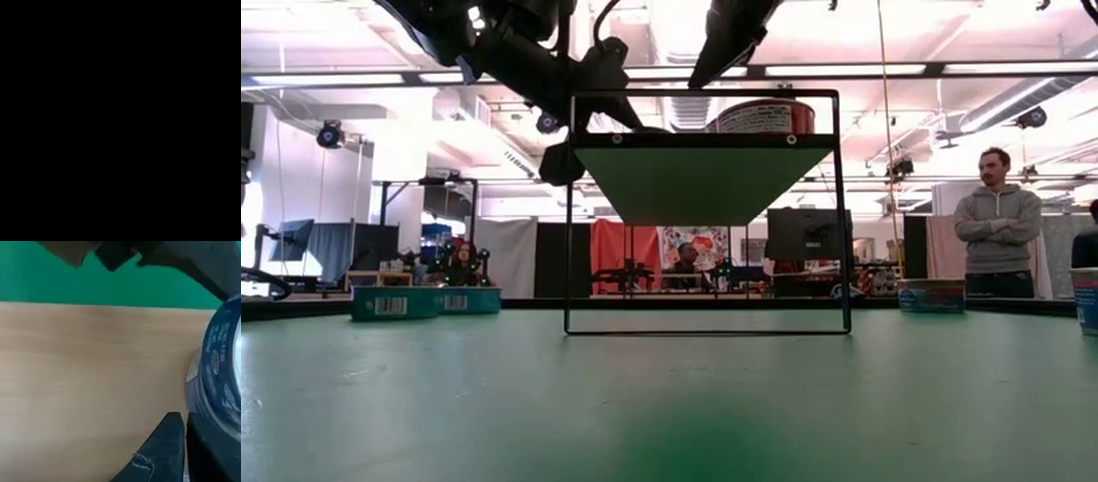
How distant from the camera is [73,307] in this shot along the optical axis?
235 mm

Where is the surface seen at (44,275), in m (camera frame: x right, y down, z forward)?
(-0.084, -0.097, 0.397)

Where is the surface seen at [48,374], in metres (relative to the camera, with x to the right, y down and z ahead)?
(-0.044, 0.008, 0.217)

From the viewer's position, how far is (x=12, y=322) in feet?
0.737

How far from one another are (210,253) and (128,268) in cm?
23.5

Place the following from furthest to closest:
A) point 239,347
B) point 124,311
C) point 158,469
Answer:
point 124,311
point 239,347
point 158,469

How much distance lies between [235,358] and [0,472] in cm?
14.3

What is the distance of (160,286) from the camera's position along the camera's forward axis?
0.415 meters

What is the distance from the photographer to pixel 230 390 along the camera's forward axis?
0.519 feet

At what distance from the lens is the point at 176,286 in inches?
16.49

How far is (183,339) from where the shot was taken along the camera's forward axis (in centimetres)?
23.9

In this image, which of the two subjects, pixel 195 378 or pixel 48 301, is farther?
pixel 48 301

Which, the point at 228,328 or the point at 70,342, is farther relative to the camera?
the point at 70,342

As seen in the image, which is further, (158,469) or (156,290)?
(156,290)

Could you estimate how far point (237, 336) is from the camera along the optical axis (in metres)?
0.156

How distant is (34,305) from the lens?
0.758 feet

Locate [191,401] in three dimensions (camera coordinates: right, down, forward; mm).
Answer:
(46, 26, 212)

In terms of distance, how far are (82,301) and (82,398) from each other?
0.201m

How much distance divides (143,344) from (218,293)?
0.209 ft

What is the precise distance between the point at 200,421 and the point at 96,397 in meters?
0.129

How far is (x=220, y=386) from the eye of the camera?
0.165m

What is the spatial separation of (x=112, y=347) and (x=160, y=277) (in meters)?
0.219

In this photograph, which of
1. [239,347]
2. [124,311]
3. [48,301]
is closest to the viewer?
[239,347]
